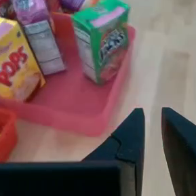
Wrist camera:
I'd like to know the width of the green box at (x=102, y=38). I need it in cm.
Approximately 7.4 cm.
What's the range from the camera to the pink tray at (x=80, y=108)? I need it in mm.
Around 339 mm.
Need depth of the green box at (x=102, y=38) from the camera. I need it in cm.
The camera is 29.8 cm from the green box at (x=102, y=38).
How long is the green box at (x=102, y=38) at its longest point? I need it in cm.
About 12.1 cm, I think.
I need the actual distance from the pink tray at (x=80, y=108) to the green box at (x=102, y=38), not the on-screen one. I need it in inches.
~4.5 in
